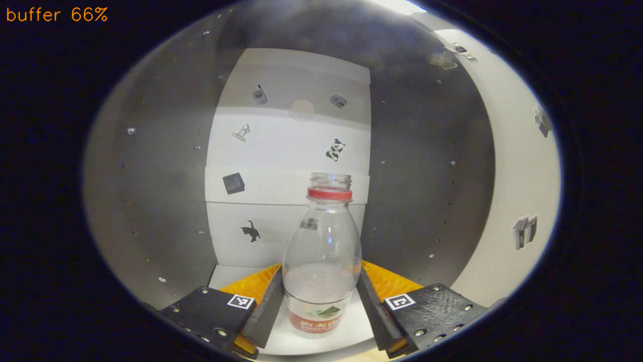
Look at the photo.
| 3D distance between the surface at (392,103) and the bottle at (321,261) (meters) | 0.356 |
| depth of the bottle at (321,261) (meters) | 0.098 |
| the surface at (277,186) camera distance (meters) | 0.298 |
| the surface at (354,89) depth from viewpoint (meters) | 0.346 |
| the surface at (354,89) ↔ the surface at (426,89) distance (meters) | 0.202 |
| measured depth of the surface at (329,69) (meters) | 0.322 |
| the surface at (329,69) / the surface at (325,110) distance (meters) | 0.157 |
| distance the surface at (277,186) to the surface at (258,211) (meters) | 0.066 |
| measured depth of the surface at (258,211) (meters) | 0.288 |
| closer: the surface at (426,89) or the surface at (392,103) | surface at (426,89) |
